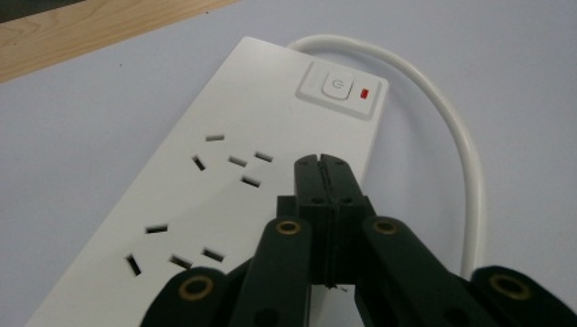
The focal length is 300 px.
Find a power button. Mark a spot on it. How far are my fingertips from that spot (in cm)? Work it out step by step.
Where the fingertips would meet: at (313, 183), depth ≈ 11.4 cm
Power button: at (338, 85), depth ≈ 14.6 cm
Forward = object depth - fingertip depth = 14.6 - 11.4 = 3.2 cm
Right of the fingertips ≈ 1.5 cm
Down from the fingertips ≈ -4.6 cm
Distance = √(forward² + right² + down²) = √(3.2² + 1.5² + (-4.6)²) = 5.8 cm
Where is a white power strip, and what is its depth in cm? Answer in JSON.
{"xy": [285, 105], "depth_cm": 14.1}
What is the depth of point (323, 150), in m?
0.129
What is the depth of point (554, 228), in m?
0.144
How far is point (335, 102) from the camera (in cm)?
14.1
